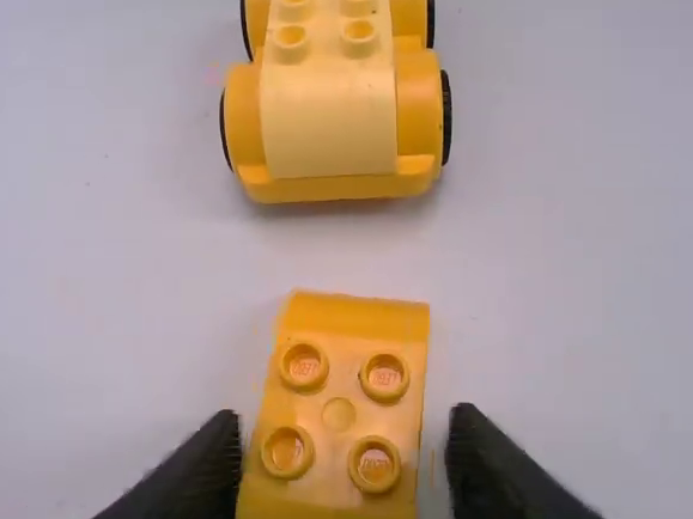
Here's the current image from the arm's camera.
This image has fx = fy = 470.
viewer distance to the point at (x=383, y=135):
112 mm
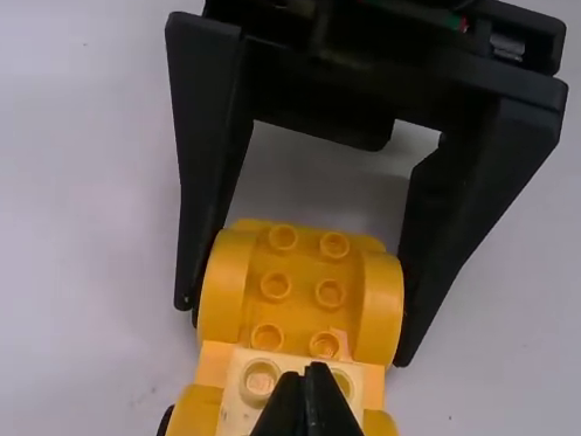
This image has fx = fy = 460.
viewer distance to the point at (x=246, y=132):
153 mm
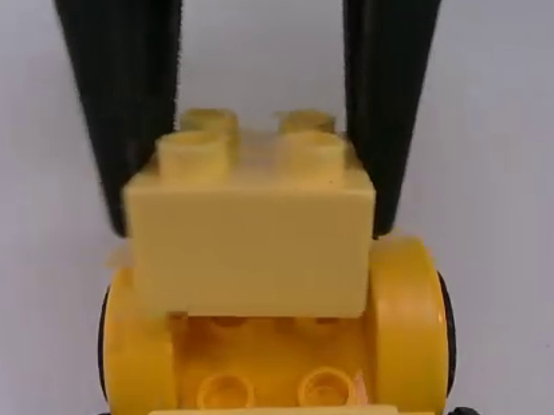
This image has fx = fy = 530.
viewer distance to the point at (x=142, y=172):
75 mm
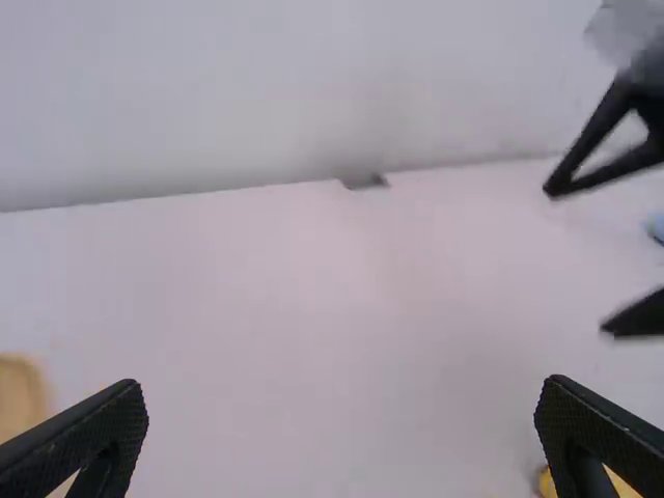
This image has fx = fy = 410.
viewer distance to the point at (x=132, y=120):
419 mm
